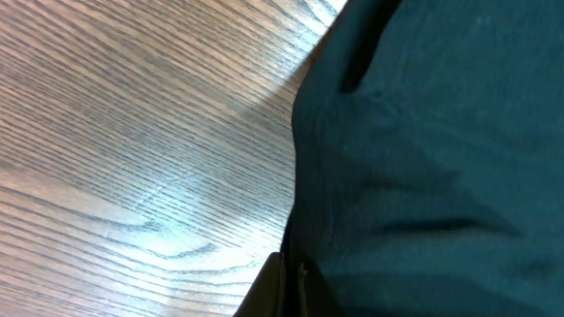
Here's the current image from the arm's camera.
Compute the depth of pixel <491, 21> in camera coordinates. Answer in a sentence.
From the viewpoint of this photo, pixel <491, 21> is 16.2 centimeters away.
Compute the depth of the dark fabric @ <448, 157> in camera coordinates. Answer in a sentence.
From the viewpoint of this photo, the dark fabric @ <448, 157> is 18.4 centimeters away.
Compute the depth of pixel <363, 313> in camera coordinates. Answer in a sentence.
From the viewpoint of this photo, pixel <363, 313> is 21.2 centimeters away.
